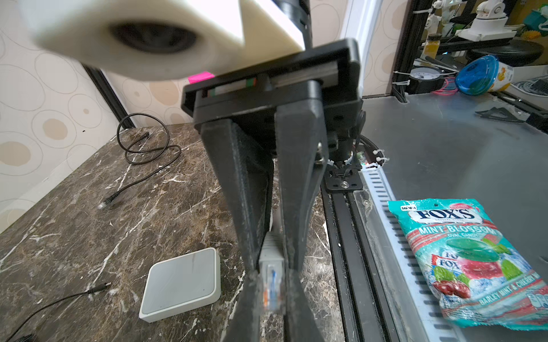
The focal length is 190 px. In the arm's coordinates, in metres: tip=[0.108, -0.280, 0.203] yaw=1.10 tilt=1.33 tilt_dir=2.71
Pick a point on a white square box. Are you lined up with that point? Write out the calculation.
White square box: pixel (182, 284)
Where the gripper would land if it went straight down: (269, 281)
Error right in the image: about -0.152 m
Error up in the image: about 0.072 m
Image right, in the arm's axes = (cos(yaw), sin(yaw)) = (cos(1.10), sin(1.10)) = (0.454, 0.891)
Image up, in the arm's axes = (-sin(yaw), cos(yaw)) = (-0.891, 0.454)
Move = error right * image right + error up * image up = -0.152 * (0.454, 0.891) + 0.072 * (-0.891, 0.454) = (-0.133, -0.103) m
New position = tip + move = (0.108, -0.280) + (-0.133, -0.103) = (-0.025, -0.383) m
Length of the move = sqrt((-0.133)^2 + (-0.103)^2) = 0.168 m
Lined up (within 0.02 m)? 0.168 >= 0.02, so no
